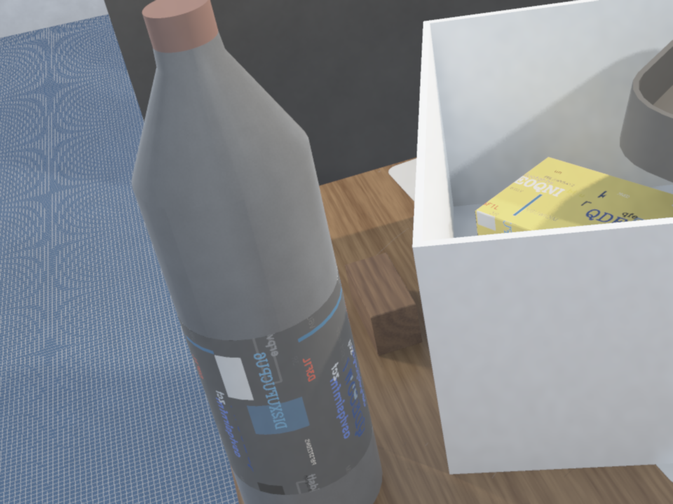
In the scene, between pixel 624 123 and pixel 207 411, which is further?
pixel 207 411

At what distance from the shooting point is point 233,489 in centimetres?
159.8

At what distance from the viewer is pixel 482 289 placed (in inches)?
19.02

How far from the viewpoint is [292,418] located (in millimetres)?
491

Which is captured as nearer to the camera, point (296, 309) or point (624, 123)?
point (296, 309)

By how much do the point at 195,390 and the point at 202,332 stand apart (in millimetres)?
1393

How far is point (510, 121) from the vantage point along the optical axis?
0.75 m

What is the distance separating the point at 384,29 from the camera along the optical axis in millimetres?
1111

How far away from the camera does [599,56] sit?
71.2 centimetres

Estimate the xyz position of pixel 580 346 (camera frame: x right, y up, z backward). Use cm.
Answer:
(13.1, -5.1, -49.9)

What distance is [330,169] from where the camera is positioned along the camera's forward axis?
1191mm

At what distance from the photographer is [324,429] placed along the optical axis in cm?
50.4

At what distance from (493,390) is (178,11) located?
0.27m

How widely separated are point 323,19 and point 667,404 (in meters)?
0.70

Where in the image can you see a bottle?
[252, 270]

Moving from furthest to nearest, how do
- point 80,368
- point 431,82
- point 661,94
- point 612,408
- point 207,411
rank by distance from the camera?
point 80,368 → point 207,411 → point 431,82 → point 661,94 → point 612,408

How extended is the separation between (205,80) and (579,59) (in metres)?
0.40

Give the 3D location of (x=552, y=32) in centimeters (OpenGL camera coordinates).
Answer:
(16.3, 16.6, -70.5)
